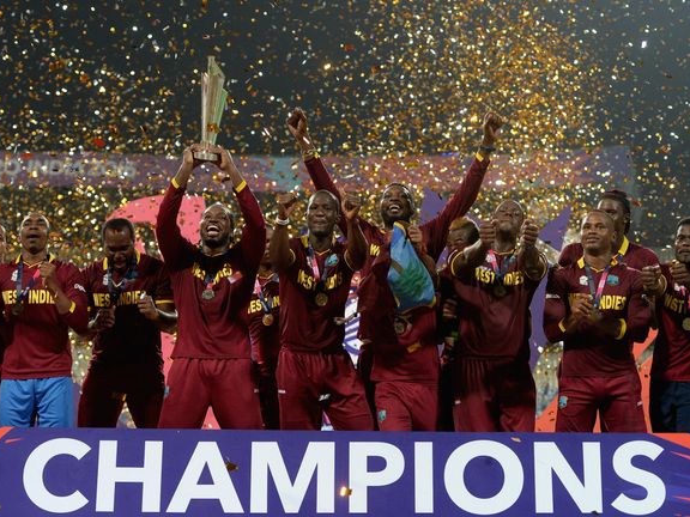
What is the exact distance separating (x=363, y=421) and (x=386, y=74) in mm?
17097

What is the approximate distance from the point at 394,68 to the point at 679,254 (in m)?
16.6

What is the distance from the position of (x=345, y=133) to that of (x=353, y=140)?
0.17 m

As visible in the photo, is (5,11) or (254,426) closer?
(254,426)

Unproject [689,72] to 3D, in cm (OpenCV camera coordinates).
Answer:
(481, -260, 2602)

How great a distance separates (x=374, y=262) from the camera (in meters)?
9.64

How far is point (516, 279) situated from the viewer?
9.99m

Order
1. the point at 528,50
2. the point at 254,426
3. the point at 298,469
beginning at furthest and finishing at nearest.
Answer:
the point at 528,50 → the point at 254,426 → the point at 298,469

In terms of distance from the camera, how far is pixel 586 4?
2562cm

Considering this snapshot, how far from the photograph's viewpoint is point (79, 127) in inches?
1063

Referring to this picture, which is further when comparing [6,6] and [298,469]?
[6,6]

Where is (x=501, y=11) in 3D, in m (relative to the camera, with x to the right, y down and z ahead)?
(2.14, -3.39, 25.55)

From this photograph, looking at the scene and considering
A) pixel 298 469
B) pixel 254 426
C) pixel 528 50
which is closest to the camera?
pixel 298 469

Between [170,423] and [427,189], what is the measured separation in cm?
1714

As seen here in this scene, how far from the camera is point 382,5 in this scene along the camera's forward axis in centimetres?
2622

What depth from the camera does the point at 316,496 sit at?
288 inches

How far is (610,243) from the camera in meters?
9.74

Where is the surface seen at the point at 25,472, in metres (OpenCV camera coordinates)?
(-1.23, 0.82, 7.19)

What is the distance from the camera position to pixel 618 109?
25.9m

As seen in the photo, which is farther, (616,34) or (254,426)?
(616,34)

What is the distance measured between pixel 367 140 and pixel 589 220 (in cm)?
1693

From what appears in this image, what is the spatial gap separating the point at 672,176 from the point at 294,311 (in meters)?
17.8

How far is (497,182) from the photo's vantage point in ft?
85.4
